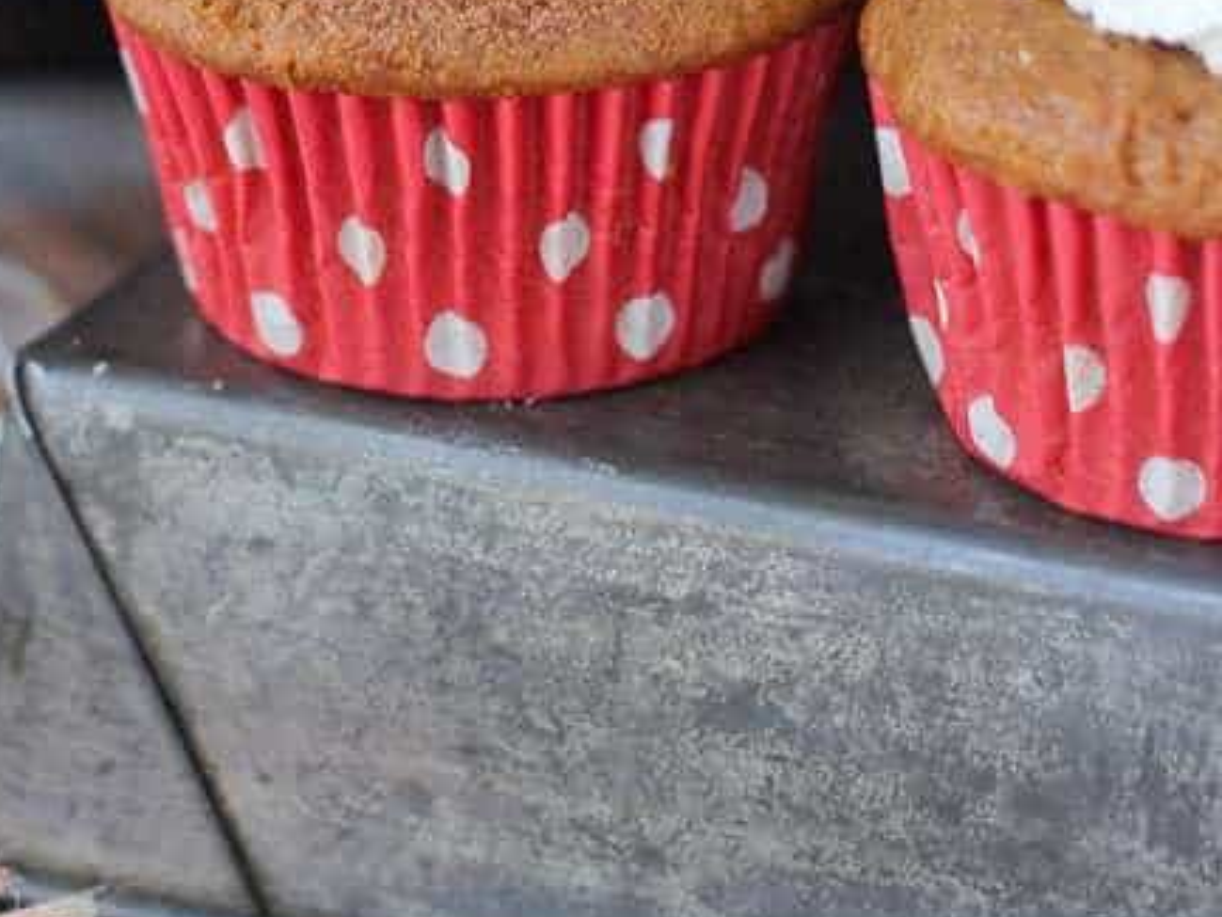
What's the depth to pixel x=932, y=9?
0.500 m.
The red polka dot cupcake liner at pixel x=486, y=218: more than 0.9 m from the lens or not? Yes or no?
No.
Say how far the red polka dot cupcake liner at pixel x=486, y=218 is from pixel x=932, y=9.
0.046 m.
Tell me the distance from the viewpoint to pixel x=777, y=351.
0.531 m.
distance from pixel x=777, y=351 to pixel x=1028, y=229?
0.046 m.
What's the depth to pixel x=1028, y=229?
0.492 m.
